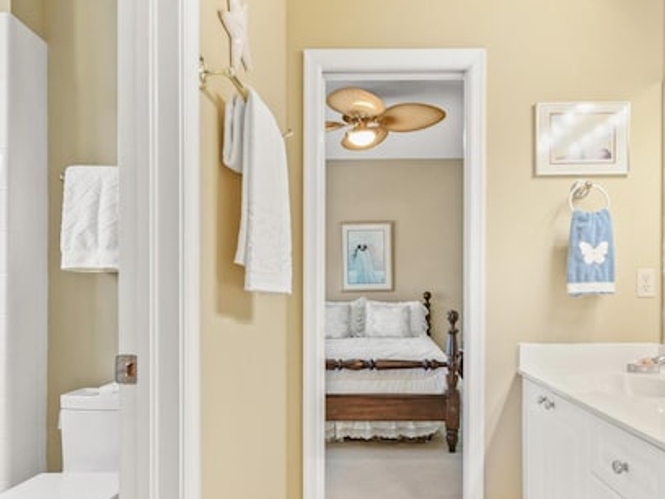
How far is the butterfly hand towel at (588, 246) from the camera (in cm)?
196.1
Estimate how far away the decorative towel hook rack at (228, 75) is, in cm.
125.5
